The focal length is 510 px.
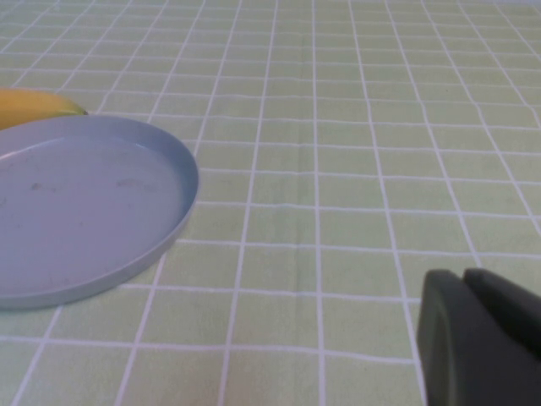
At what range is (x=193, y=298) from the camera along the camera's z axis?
31.3 cm

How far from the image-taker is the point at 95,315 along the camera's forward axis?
30.2 cm

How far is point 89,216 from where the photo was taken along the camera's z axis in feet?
1.172

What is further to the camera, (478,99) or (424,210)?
(478,99)

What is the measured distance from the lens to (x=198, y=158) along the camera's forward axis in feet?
1.423

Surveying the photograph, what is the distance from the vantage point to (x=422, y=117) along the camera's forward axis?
1.633ft

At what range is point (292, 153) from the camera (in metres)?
0.444

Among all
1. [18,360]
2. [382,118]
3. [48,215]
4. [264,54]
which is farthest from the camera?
[264,54]

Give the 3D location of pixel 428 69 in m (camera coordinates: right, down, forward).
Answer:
(0.181, -0.164, 0.587)

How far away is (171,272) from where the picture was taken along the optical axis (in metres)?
0.329

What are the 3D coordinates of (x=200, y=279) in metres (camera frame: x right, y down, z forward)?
(-0.043, 0.042, 0.325)

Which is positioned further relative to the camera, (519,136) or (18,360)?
(519,136)

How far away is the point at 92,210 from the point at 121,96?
0.641 feet

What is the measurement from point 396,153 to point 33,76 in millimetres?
384

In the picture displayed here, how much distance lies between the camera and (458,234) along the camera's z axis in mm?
364

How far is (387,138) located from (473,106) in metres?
0.118

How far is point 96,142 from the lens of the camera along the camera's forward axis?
0.419 meters

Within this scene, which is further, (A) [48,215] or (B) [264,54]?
(B) [264,54]

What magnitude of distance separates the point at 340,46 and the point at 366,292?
1.338 ft

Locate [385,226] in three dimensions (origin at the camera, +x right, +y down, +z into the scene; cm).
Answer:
(8.4, 0.9, 37.0)

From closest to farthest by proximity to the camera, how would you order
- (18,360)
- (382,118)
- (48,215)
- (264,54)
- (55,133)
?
(18,360) → (48,215) → (55,133) → (382,118) → (264,54)

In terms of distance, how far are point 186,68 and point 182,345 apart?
37.7 cm

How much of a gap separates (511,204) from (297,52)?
330 mm
